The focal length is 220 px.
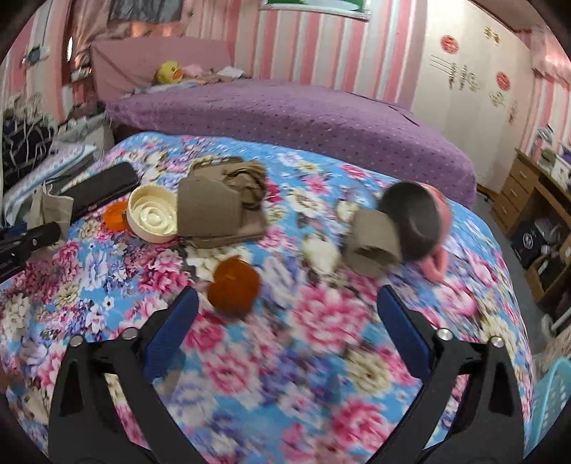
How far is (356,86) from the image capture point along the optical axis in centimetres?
217.7

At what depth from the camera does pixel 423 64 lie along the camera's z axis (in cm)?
133.2

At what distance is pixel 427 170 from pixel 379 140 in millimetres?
240

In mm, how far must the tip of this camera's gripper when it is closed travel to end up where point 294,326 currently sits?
37

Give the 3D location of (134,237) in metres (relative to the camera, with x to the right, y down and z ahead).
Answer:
(-0.154, 0.010, 0.187)

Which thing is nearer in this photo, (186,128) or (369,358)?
(369,358)

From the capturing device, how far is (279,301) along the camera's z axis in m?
0.159

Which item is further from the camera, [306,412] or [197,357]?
[197,357]

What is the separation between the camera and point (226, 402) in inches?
3.83

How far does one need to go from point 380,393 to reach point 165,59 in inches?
89.57

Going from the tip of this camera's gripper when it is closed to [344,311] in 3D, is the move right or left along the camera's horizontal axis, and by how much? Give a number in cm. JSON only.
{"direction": "right", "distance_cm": 4.4}

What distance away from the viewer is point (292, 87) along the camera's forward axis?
144.0 centimetres

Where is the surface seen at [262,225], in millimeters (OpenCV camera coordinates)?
(-22, -2, 215)

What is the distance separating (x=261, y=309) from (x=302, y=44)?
2.927 m

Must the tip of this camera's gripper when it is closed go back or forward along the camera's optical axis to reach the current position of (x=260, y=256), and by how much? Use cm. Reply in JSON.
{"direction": "forward", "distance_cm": 6.1}

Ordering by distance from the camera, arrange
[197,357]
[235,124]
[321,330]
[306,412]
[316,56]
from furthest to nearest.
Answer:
[316,56]
[235,124]
[321,330]
[197,357]
[306,412]

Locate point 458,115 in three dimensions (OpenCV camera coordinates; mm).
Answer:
(1756, -1131, 1493)

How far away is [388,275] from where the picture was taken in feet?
0.605

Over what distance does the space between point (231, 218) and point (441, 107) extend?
2387 mm

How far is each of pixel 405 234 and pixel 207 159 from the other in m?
0.278

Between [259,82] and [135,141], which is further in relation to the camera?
[259,82]

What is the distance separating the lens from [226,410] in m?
0.093

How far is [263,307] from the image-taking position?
154 millimetres

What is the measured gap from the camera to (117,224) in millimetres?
183

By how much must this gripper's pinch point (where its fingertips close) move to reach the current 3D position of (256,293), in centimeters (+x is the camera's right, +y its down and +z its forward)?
(-2.1, 1.0, 1.9)

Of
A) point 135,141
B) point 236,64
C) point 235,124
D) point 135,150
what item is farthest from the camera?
point 236,64

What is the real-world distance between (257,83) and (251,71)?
1244mm
